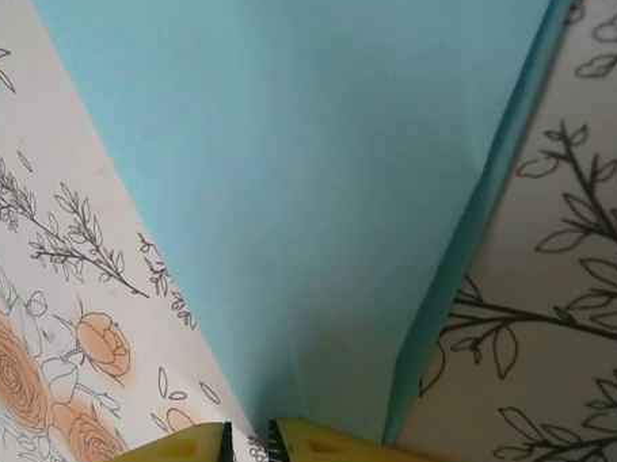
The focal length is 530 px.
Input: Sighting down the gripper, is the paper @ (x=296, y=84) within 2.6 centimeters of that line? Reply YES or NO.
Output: NO
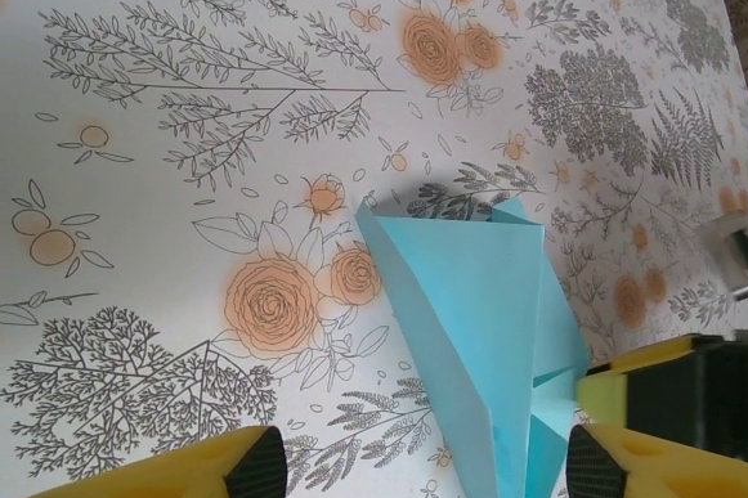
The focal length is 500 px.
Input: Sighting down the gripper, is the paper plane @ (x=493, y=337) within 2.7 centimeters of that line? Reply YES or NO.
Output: NO
